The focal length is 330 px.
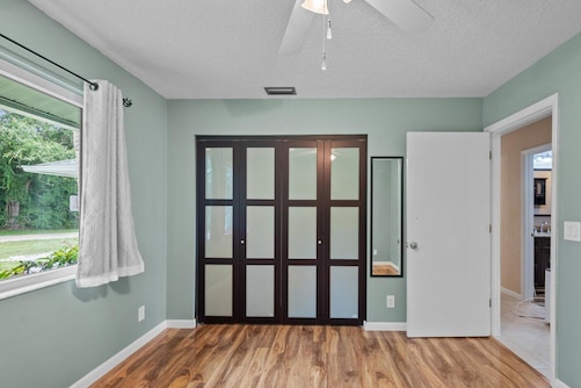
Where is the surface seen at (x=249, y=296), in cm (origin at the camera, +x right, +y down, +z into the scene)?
(-44, 114, 365)

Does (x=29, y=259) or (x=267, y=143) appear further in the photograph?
(x=267, y=143)

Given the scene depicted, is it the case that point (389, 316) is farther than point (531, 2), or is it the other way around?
point (389, 316)

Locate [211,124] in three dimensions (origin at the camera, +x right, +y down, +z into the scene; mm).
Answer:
(-854, -755, 3731)

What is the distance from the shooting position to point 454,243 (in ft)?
10.6

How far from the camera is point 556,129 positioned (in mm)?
2282

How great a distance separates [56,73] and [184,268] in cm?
217

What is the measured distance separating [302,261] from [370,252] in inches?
29.7

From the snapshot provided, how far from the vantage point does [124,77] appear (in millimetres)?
3026

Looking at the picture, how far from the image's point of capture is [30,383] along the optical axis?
202cm

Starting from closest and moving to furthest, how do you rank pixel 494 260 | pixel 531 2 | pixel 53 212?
pixel 531 2
pixel 53 212
pixel 494 260

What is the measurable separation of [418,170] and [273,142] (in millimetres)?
1572

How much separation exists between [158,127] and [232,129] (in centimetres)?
75

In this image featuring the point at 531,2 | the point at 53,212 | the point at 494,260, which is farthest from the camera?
the point at 494,260

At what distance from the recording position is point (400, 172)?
349 cm

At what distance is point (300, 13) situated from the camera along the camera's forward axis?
1.60 meters

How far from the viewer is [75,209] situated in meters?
2.49

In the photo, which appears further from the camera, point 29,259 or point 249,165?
point 249,165

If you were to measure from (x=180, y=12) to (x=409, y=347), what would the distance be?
3235mm

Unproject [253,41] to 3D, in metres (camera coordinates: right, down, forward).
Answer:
(-0.26, -1.09, 2.43)

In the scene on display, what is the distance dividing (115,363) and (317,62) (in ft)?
9.73

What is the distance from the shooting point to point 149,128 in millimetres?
3399

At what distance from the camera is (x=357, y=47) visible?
245cm
